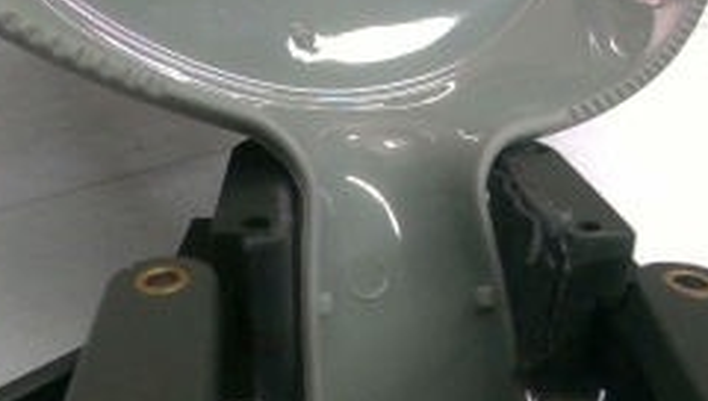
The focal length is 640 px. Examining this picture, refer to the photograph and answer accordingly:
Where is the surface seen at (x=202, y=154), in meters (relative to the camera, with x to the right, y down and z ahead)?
(-0.037, -0.011, 0.155)

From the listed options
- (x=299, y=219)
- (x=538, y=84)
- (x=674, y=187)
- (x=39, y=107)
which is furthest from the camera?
(x=674, y=187)

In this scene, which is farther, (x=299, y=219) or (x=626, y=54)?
(x=626, y=54)

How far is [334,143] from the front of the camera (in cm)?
10.1

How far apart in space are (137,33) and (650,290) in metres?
0.087

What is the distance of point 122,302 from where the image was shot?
7.2cm

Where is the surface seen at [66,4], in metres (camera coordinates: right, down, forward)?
(-0.045, -0.031, 0.102)

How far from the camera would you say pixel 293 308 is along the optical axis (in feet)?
0.274

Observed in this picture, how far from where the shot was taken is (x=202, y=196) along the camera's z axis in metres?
0.149

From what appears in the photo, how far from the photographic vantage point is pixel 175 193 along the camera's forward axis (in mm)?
147

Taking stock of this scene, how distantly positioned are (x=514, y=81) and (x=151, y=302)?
0.080 m

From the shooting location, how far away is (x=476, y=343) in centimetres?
8.9

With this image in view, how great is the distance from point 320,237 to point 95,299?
0.063 metres

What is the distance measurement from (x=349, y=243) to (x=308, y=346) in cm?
1.7

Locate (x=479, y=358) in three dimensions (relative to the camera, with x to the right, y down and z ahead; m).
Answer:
(0.017, 0.022, 0.088)

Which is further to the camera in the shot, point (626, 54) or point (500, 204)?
point (626, 54)

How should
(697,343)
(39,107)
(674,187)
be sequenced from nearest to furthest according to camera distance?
(697,343) → (39,107) → (674,187)

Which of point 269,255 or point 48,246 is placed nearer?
point 269,255

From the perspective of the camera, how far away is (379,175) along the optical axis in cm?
10.0

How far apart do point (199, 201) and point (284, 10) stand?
5.1 centimetres

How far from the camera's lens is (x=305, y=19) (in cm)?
12.1

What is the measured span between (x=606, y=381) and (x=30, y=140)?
0.125m

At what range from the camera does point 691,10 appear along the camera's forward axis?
0.415 ft
